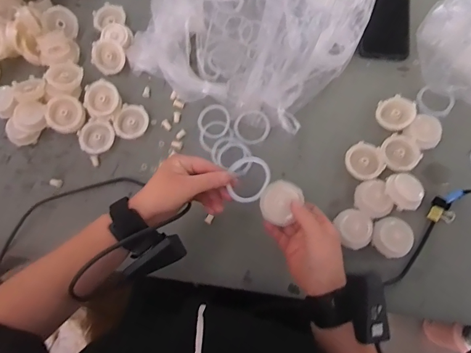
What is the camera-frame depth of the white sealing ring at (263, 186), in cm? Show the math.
Opposite edges: (248, 156), (248, 202)
Actual span across the view ≈ 5.4 cm
Span in pixels = 202 − 156 = 46 px
Focal length ≈ 370 px
Distance from the camera = focal length × actual span ÷ span in pixels = 370 × 5.4 ÷ 46 = 43.4 cm
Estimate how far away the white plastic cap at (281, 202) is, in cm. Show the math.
Opposite edges: (291, 182), (269, 222)
Actual span across the view ≈ 5.7 cm
Span in pixels = √((291 − 269)² + (222 − 182)²) = 46 px
Distance from the camera = focal length × actual span ÷ span in pixels = 370 × 5.7 ÷ 46 = 45.8 cm
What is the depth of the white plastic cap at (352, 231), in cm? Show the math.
Opposite edges: (352, 208), (353, 249)
Actual span across the view ≈ 5.7 cm
Span in pixels = √((353 − 352)² + (249 − 208)²) = 41 px
Distance from the camera = focal length × actual span ÷ span in pixels = 370 × 5.7 ÷ 41 = 51.4 cm
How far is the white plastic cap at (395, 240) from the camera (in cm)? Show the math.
Opposite edges: (371, 238), (414, 238)
Actual span across the view ≈ 5.8 cm
Span in pixels = 414 − 371 = 43 px
Distance from the camera = focal length × actual span ÷ span in pixels = 370 × 5.8 ÷ 43 = 49.9 cm
